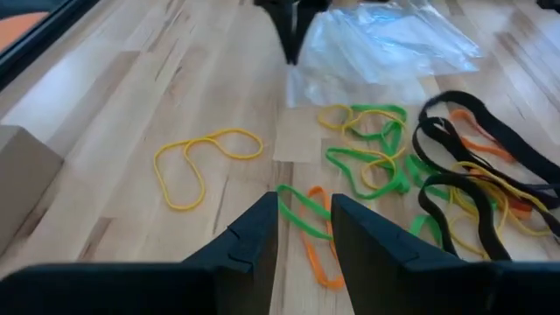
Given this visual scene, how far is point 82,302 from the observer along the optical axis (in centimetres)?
3.5

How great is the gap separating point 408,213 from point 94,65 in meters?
0.387

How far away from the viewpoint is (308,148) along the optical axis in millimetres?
265

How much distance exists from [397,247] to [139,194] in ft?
0.732

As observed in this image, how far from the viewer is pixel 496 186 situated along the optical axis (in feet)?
0.739

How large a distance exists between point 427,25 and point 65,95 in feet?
1.557

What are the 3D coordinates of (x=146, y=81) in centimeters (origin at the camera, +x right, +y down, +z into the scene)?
(-15.7, -9.0, 32.7)

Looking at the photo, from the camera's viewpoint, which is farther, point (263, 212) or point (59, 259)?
point (59, 259)

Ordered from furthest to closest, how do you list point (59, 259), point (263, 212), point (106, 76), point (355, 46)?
point (355, 46)
point (106, 76)
point (59, 259)
point (263, 212)

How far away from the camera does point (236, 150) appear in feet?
0.863

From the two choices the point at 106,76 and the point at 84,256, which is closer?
the point at 84,256

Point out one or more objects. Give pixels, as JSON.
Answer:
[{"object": "green bands", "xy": [355, 153]}, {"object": "yellow band", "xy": [194, 141]}]

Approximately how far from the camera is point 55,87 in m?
0.319

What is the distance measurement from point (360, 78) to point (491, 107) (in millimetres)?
142

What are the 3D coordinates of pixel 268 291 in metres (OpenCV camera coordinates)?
(-0.004, 0.038, 0.082)

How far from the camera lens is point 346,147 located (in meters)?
0.266

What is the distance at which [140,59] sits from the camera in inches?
13.88

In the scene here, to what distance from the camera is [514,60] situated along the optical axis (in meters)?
0.353
